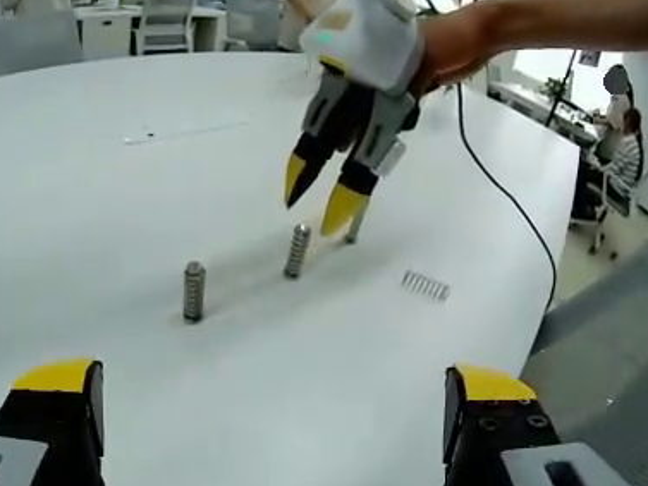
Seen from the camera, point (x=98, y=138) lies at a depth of 18.4 inches.
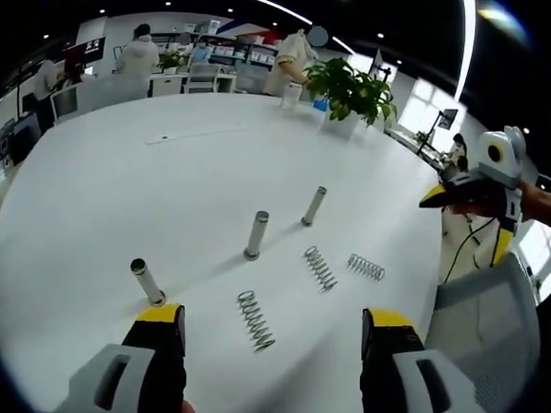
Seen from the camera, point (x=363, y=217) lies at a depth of 12.6 inches.
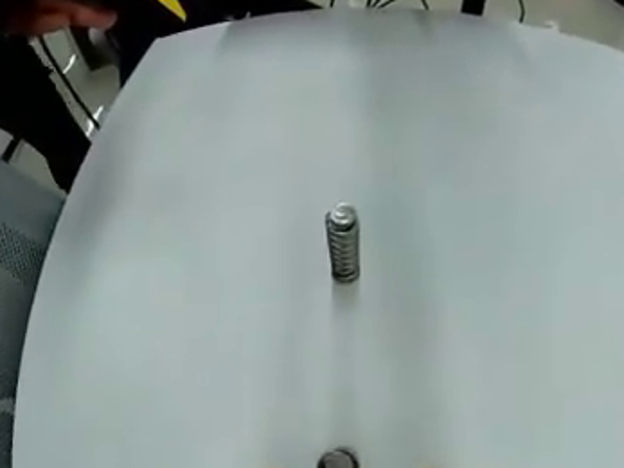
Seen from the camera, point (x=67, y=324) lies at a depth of 8.8 inches.
